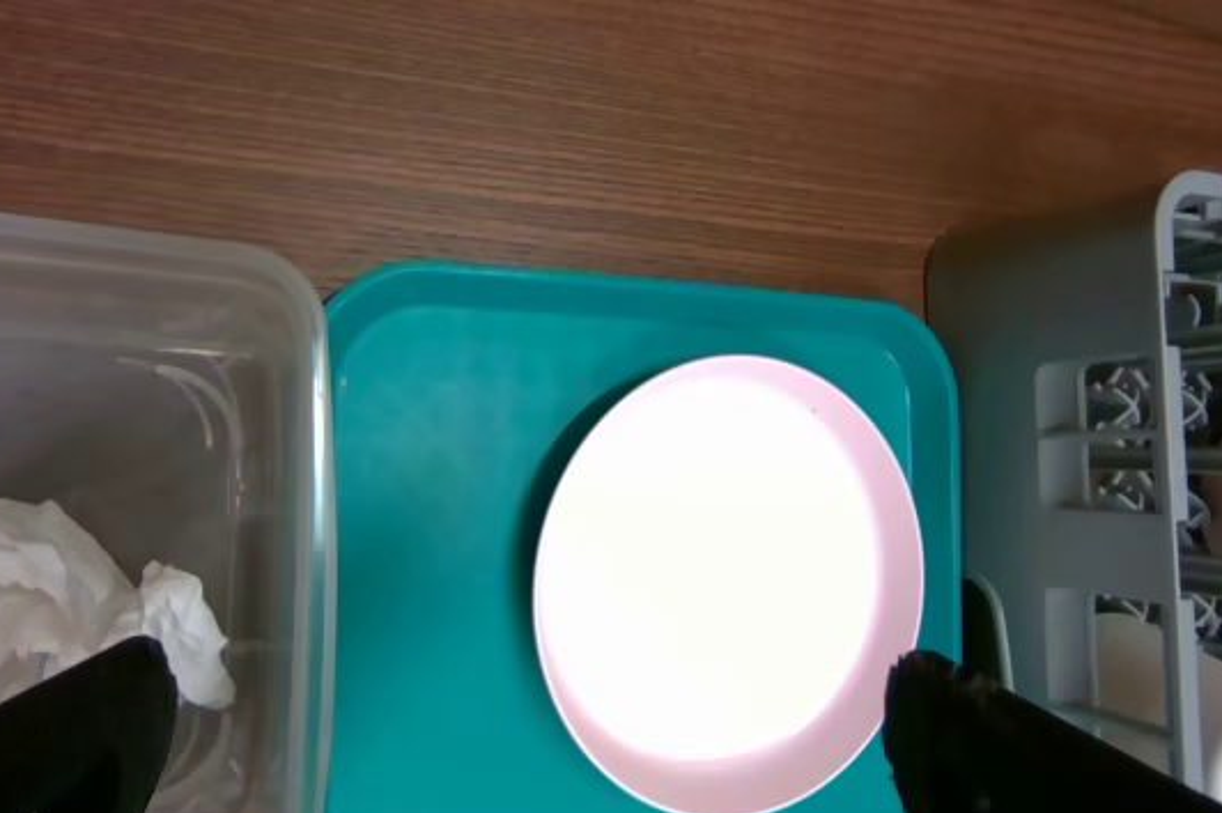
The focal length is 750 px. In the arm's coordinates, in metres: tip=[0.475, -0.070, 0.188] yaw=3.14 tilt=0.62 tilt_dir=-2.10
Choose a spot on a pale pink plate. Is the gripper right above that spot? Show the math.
Pale pink plate: at (731, 552)
Where the gripper would land: (353, 542)
Gap right in the image ~ 0.160 m
Gap up in the image ~ -0.008 m
Image right, in the arm's axes = (cos(yaw), sin(yaw)) = (cos(3.14), sin(3.14)) = (-1.000, 0.002)
Image up, in the arm's axes = (-sin(yaw), cos(yaw)) = (-0.002, -1.000)
Move = gap right * image right + gap up * image up = 0.160 * (-1.000, 0.002) + (-0.008) * (-0.002, -1.000) = (-0.160, 0.008) m
New position = tip + move = (0.475, -0.070) + (-0.160, 0.008) = (0.315, -0.062) m
Length of the move = sqrt((-0.160)**2 + 0.008**2) = 0.160 m
Lined up (within 0.02 m)? 0.160 >= 0.02, so no
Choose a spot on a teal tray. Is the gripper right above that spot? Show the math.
Teal tray: at (488, 354)
Where the gripper would land: (353, 542)
Gap right in the image ~ 0.050 m
Gap up in the image ~ 0.073 m
Image right, in the arm's axes = (cos(yaw), sin(yaw)) = (cos(3.14), sin(3.14)) = (-1.000, 0.002)
Image up, in the arm's axes = (-sin(yaw), cos(yaw)) = (-0.002, -1.000)
Move = gap right * image right + gap up * image up = 0.050 * (-1.000, 0.002) + 0.073 * (-0.002, -1.000) = (-0.050, -0.073) m
New position = tip + move = (0.475, -0.070) + (-0.050, -0.073) = (0.425, -0.143) m
Length of the move = sqrt((-0.050)**2 + (-0.073)**2) = 0.088 m
Lined up (within 0.02 m)? 0.088 >= 0.02, so no
